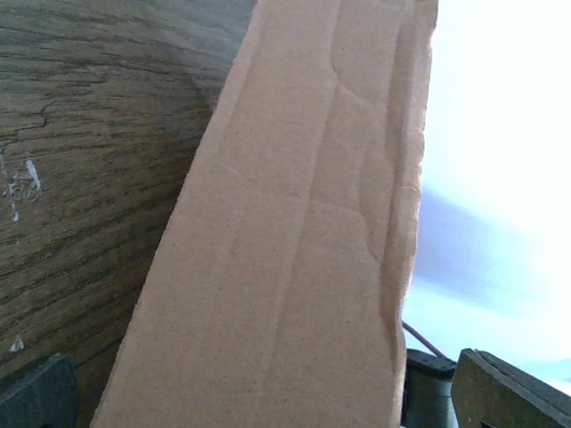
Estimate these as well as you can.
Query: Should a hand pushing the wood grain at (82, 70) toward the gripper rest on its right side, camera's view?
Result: no
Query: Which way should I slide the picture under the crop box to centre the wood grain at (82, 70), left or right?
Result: right
